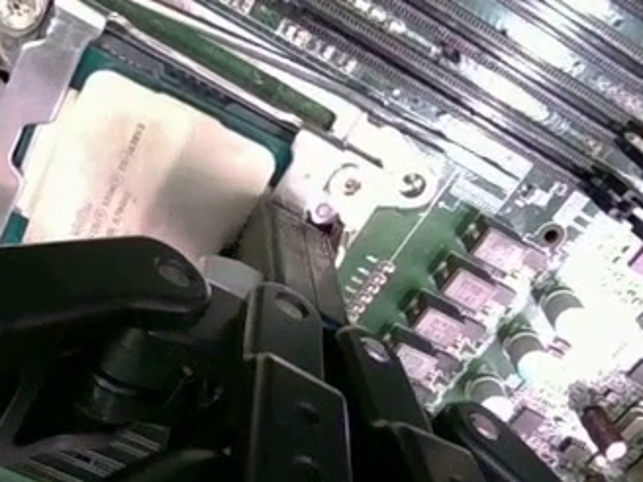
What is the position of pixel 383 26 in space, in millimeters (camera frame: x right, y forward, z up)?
(11, 146, 39)

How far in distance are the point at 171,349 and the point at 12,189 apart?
2.50 inches

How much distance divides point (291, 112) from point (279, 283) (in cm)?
4.0

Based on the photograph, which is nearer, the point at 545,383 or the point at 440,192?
the point at 440,192

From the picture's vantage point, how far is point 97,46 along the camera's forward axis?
14.0cm

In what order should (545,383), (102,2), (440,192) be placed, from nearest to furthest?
(102,2) → (440,192) → (545,383)

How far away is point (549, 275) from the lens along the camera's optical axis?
174mm

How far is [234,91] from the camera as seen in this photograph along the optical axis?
5.76 inches

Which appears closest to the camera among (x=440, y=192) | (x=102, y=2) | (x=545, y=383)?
(x=102, y=2)

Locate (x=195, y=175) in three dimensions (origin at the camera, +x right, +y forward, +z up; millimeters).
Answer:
(-24, 149, 13)

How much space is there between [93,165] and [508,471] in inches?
3.60

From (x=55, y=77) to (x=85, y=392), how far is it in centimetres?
6.4

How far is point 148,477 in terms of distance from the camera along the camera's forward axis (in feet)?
0.26

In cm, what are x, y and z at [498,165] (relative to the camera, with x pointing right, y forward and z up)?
(3.5, 16.2, 1.5)

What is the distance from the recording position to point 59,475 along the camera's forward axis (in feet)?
0.62

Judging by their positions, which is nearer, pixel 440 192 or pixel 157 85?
pixel 157 85

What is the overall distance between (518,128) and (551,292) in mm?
40

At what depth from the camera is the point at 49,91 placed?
0.14 meters

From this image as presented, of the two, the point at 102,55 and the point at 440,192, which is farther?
the point at 440,192

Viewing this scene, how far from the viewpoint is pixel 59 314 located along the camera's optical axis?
9.1 cm

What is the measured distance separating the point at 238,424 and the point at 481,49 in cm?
9.1

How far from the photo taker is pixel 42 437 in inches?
4.06

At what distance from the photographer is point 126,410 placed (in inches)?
4.20
